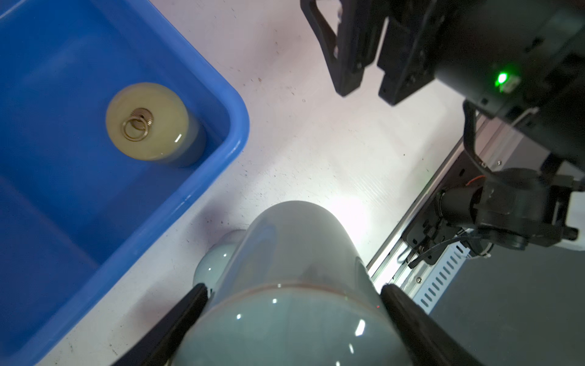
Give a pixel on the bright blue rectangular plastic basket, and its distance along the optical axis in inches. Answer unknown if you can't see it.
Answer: column 239, row 127, 7.7 inches
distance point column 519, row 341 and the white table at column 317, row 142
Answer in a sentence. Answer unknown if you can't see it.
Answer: The estimated distance from the white table at column 317, row 142 to point column 519, row 341 is 19.5 inches.
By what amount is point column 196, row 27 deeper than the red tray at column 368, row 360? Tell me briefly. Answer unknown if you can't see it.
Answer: unknown
